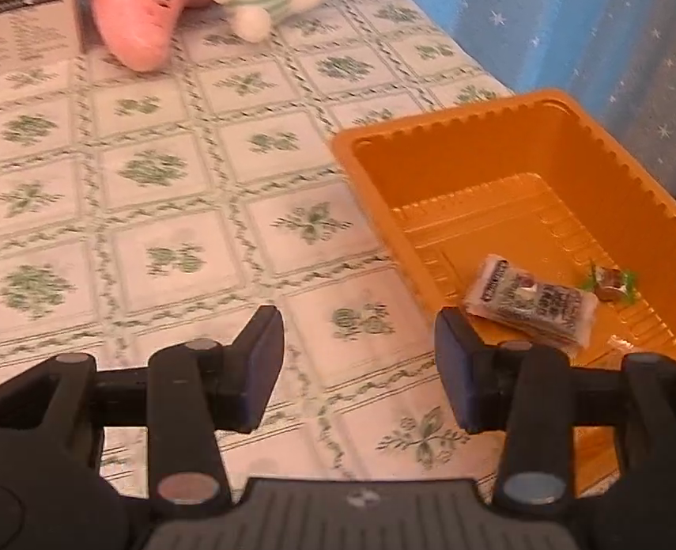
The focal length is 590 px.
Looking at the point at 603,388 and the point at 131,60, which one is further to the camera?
the point at 131,60

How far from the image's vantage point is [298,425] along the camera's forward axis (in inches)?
13.13

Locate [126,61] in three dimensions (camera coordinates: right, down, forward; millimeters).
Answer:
(-199, -191, 497)

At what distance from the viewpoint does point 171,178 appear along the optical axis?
1.428 feet

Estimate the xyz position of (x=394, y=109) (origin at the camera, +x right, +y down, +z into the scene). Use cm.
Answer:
(5.1, -14.7, 51.2)

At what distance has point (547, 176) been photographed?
1.541ft

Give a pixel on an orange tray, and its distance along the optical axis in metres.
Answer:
(536, 127), 0.453 metres

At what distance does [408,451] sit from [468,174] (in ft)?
0.741

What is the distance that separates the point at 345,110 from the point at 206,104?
4.87 inches

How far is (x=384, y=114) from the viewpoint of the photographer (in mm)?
506

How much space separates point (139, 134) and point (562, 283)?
0.356 meters

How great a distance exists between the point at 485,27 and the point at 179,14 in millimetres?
549

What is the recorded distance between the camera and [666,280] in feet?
1.259

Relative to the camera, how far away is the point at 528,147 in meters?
0.463

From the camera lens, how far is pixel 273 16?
0.556 metres

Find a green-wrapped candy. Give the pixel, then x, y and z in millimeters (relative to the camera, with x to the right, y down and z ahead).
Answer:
[611,283], at (194, 11, 391)

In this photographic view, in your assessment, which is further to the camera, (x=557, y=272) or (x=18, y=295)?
(x=557, y=272)

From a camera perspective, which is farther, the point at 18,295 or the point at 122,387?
the point at 18,295

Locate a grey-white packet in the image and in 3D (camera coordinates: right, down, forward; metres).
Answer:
[532, 301], at (0.125, 0.020, 0.370)

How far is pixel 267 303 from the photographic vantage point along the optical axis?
382 mm
